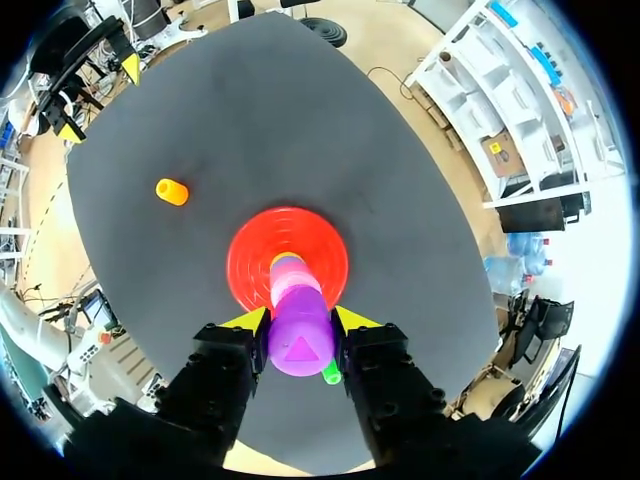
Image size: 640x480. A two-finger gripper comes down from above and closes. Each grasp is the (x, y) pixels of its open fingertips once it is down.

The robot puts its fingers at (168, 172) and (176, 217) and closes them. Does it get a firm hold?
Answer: Yes

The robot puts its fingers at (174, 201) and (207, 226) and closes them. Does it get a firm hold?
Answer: No

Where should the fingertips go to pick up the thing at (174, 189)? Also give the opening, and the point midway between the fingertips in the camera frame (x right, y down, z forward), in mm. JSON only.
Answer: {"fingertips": [[167, 209], [181, 176]], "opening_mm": 52, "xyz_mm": [-193, -58, 260]}

